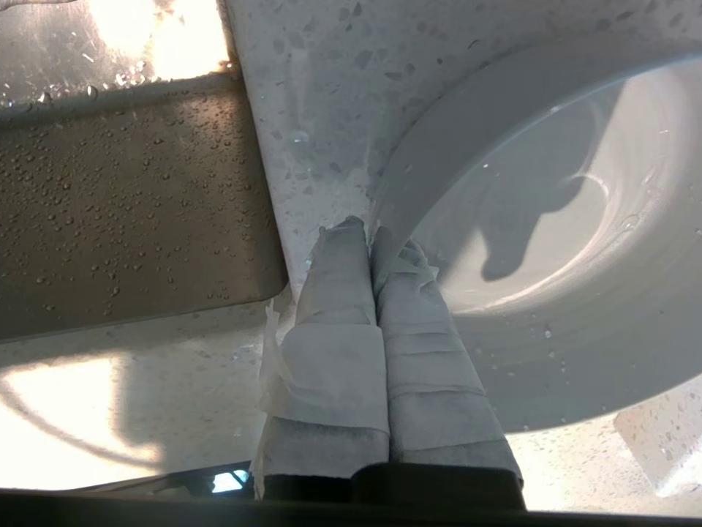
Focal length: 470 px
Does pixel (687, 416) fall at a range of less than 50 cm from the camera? Yes.
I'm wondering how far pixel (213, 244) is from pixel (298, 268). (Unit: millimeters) ~70 mm.
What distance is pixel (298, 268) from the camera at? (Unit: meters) ~0.168 m.
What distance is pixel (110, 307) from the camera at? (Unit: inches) ~7.8 in.
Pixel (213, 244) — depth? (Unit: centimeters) ~22.0 cm.
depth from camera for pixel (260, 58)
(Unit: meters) ~0.125 m.
